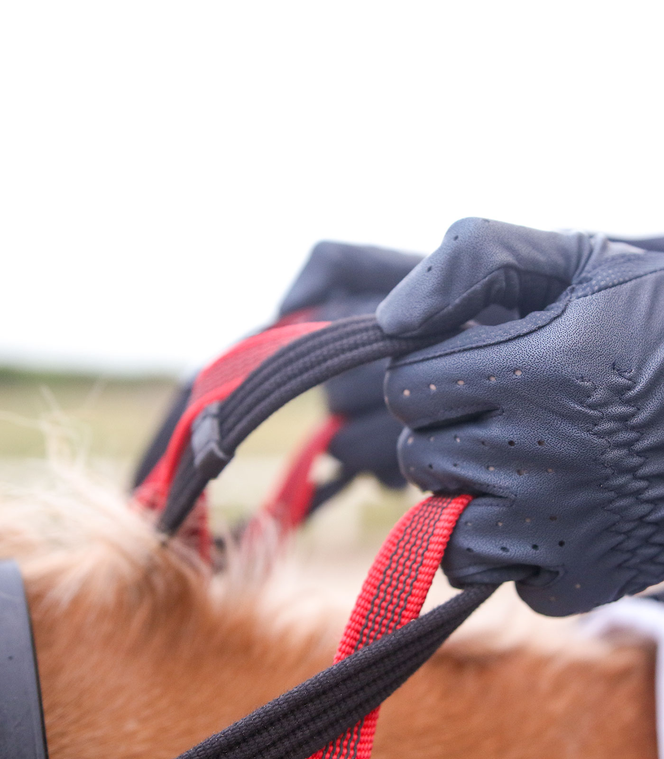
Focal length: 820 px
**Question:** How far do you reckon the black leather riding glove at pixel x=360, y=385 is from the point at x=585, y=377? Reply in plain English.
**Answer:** The segment joining the black leather riding glove at pixel x=360, y=385 and the point at x=585, y=377 has a length of 16.7 centimetres.

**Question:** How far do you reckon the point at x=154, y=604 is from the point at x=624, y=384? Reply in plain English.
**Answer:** The segment joining the point at x=154, y=604 and the point at x=624, y=384 has a length of 16.8 centimetres.

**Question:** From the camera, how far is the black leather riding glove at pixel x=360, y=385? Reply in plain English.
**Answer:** In this image, the depth of the black leather riding glove at pixel x=360, y=385 is roughly 37.6 centimetres.

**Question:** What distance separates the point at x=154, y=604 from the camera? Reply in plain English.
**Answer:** The point at x=154, y=604 appears at a camera distance of 27.8 centimetres.

